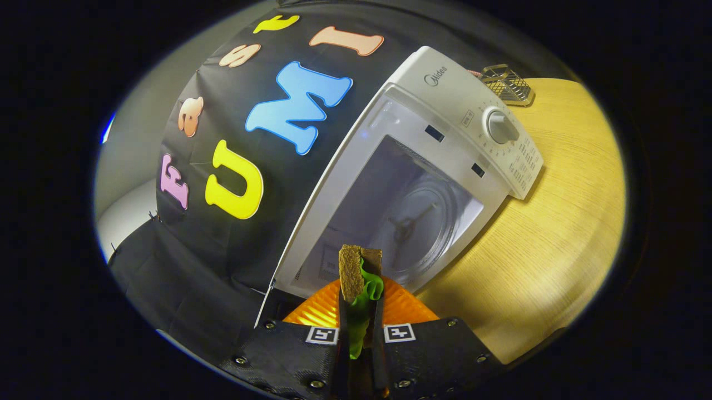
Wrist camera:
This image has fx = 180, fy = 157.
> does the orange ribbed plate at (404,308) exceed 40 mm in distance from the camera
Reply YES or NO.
YES
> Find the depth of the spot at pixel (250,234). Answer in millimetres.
Roughly 689 mm from the viewpoint.
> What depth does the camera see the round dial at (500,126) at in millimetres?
The camera is 116 mm from the round dial at (500,126).
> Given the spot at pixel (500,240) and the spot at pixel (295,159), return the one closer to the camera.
The nearer one is the spot at pixel (500,240).
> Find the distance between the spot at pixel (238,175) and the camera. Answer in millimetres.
591 mm from the camera.
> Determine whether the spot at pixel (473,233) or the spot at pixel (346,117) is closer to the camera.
The spot at pixel (473,233) is closer to the camera.
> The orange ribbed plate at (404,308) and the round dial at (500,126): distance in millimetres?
I'd say 188 mm.
